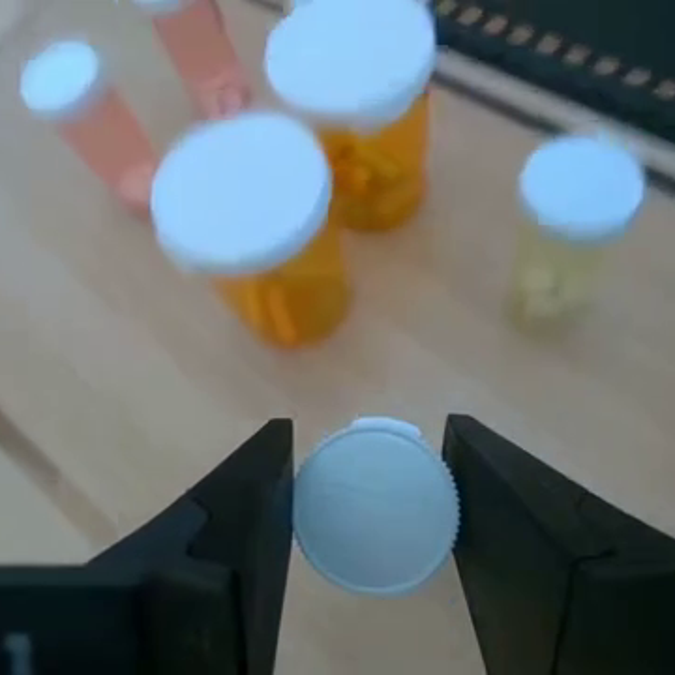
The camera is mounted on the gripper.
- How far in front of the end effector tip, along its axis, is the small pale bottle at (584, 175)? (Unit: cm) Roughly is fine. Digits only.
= 5
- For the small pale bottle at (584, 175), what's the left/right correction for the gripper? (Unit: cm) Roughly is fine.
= right 5
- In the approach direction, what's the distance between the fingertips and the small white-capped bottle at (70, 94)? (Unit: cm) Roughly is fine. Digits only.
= 10
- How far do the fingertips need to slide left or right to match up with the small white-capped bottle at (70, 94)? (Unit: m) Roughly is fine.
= left 0.08
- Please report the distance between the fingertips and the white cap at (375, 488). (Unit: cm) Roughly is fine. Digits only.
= 2
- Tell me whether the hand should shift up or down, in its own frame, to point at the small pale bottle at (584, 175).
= up
